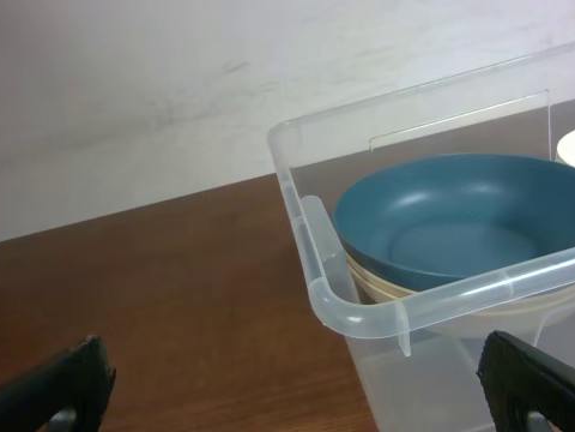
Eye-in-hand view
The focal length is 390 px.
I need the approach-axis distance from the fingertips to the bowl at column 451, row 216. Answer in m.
0.261 metres

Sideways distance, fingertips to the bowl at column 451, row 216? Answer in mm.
Right: 144 millimetres

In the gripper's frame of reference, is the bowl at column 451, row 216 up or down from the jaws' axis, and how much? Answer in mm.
Down: 90 millimetres

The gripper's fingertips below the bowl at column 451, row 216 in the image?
Yes

